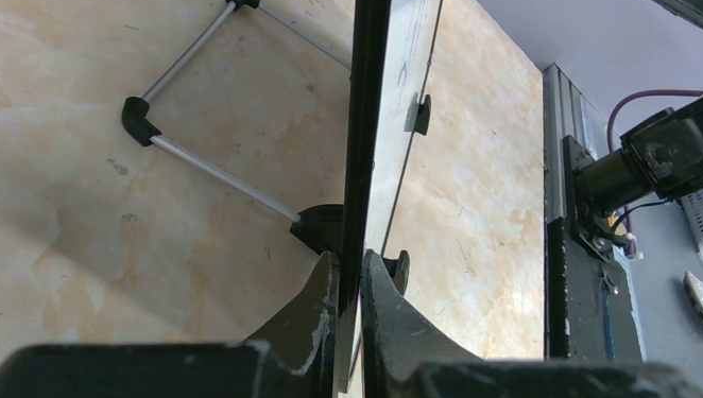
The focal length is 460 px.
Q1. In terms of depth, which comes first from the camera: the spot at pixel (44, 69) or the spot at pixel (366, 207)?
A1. the spot at pixel (366, 207)

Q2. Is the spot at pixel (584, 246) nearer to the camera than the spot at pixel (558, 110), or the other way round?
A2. the spot at pixel (584, 246)

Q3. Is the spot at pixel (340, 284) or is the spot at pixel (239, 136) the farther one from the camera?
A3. the spot at pixel (239, 136)

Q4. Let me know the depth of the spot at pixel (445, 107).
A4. about 44.8cm

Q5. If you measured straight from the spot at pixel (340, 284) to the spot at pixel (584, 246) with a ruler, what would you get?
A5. about 43.9cm

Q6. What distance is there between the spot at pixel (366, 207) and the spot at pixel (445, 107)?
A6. about 36.6cm

